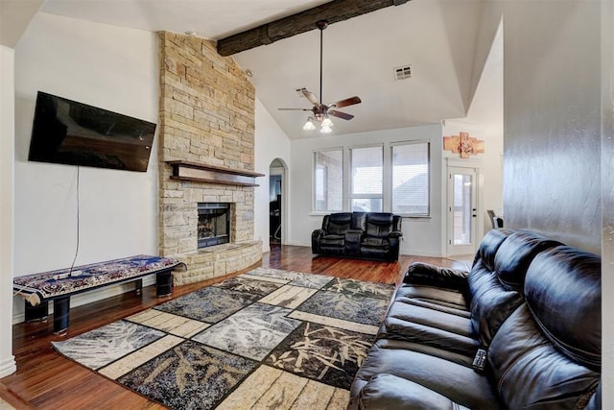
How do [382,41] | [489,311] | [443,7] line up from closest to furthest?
[489,311] < [443,7] < [382,41]

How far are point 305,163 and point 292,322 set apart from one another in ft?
16.4

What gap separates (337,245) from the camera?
5.55m

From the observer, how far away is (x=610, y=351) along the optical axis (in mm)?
407

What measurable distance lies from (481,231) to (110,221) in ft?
22.5

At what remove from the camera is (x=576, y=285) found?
939 mm

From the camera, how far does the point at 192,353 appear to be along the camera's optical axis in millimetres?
2062

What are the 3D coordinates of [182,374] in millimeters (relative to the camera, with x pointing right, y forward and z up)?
(-828, 1820, -1131)

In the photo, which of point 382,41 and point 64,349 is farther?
point 382,41

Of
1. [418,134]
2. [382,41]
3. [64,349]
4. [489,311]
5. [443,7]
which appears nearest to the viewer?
[489,311]

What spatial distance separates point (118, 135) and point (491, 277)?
13.0 ft

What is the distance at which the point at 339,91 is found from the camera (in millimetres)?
5375

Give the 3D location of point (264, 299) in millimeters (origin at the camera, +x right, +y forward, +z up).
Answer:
(-499, 3193, -1099)

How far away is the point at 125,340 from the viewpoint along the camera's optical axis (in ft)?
7.40

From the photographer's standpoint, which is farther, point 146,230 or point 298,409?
point 146,230

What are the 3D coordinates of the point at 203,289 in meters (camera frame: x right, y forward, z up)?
(-1.33, 3.53, -1.09)

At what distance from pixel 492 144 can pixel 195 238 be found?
6717 mm

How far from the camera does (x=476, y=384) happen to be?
1.09 m

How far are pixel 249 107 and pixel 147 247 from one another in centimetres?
329

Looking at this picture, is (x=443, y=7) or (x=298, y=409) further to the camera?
(x=443, y=7)

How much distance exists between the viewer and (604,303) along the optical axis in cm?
44

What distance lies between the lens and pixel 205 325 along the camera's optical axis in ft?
8.30

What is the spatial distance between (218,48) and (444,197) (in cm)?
521
